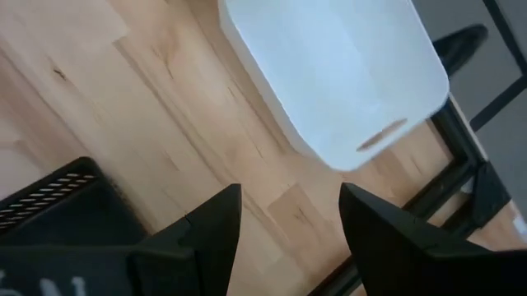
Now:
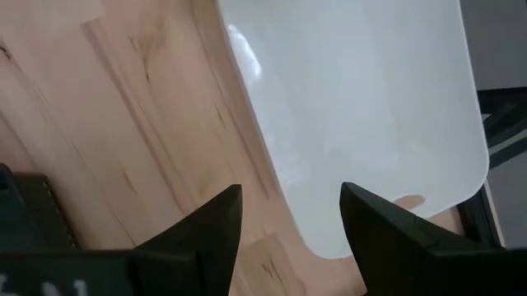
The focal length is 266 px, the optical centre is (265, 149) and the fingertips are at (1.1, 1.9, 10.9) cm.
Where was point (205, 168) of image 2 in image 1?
[229, 139]
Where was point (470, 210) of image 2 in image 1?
[443, 120]
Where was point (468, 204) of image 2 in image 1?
[440, 115]
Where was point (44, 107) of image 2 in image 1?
[94, 111]
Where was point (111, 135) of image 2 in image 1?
[150, 125]
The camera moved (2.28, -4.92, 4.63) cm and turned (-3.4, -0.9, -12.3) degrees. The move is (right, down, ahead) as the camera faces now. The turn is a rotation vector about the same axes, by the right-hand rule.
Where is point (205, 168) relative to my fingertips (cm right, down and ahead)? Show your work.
In image 1: (229, 139)
Lens distortion: small
With the camera's turn undone = (229, 139) rotated by (3.4, 0.9, 12.3) degrees = (238, 116)
Shift in y = 116 − 168 = -52 px
Pixels from centre = 116 − 149 = -33 px
Depth = (focal length × move down − pixels from centre × move ahead) / shift = (266 × (-4.92) − (-33) × 4.63) / (-52) = (-1308.72 − (-152.79)) / (-52) = -1155.93 / (-52) = 22.2 cm
Right of the camera = (x − centre x) × depth / focal length = (205 − 265) × 22.2 / 266 = -5.0 cm
Down from the camera = (y − centre y) × depth / focal length = (168 − 149) × 22.2 / 266 = 1.6 cm
From the fingertips = (right, down, depth) − fingertips = (-5.0, 1.6, 22.2) − (1.1, 1.9, 10.9) = (-6.1, -0.3, 11.3) cm
Between the fingers? no
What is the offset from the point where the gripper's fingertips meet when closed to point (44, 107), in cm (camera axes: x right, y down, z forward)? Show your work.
In image 1: (94, 111)
Lens distortion: small
With the camera's turn undone = (94, 111) rotated by (3.4, 0.9, 12.3) degrees = (111, 60)
Shift in x = 111 − 44 = 67 px
Pixels from centre = 111 − 265 = -154 px
Depth = (focal length × move right − pixels from centre × move ahead) / shift = (266 × 2.28 − (-154) × 4.63) / 67 = (606.48 − (-713.02)) / 67 = 1319.5 / 67 = 19.7 cm
Right of the camera ≈ -16.7 cm
Down from the camera ≈ -3.1 cm
From the fingertips = (right, down, depth) − fingertips = (-16.7, -3.1, 19.7) − (1.1, 1.9, 10.9) = (-17.8, -5.0, 8.8) cm
Between the fingers? no
